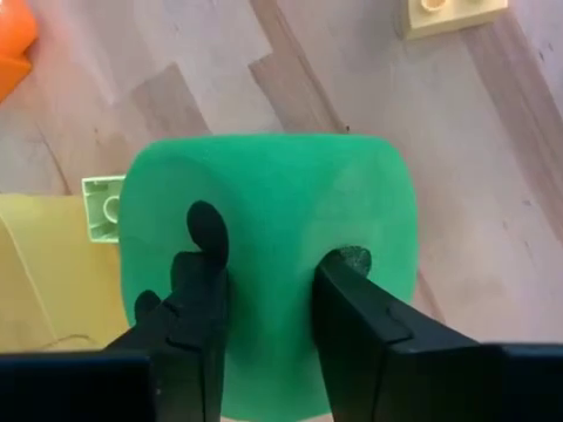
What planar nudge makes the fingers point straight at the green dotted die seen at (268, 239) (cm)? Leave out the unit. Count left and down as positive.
[+0.3, -1.8]
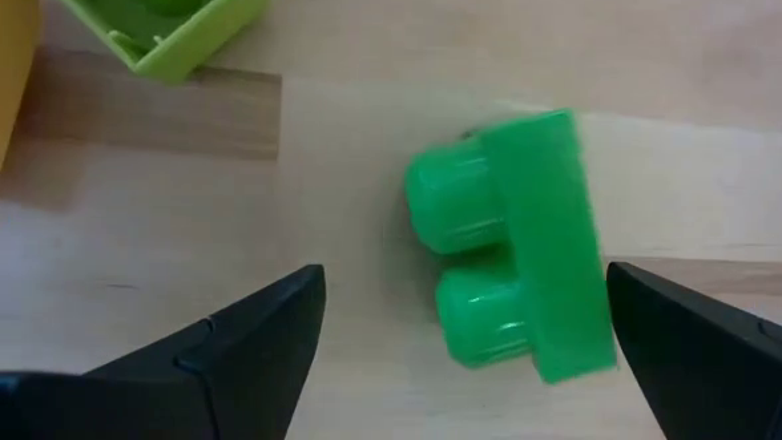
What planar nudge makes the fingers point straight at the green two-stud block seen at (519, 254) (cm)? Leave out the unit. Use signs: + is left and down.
[-1.1, -1.0]
